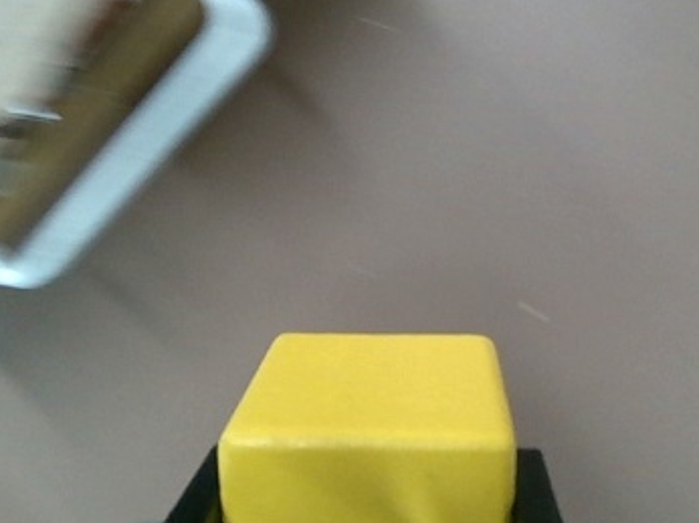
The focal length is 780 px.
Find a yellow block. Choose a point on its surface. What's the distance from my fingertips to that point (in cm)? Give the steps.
Where the fingertips would meet: at (381, 491), depth: about 16.4 cm
Yellow block: at (368, 445), depth: about 13.1 cm
Forward = object depth - fingertip depth = 13.1 - 16.4 = -3.3 cm
Right of the fingertips: about 0.0 cm
Down from the fingertips: about -2.0 cm
Total distance = sqrt(forward^2 + right^2 + down^2) = sqrt((-3.3)^2 + 0.0^2 + (-2.0)^2) = 3.9 cm
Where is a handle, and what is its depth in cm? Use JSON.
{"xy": [229, 47], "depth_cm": 31.6}
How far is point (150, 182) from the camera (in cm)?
47.9
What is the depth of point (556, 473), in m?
0.467
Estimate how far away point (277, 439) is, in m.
0.132
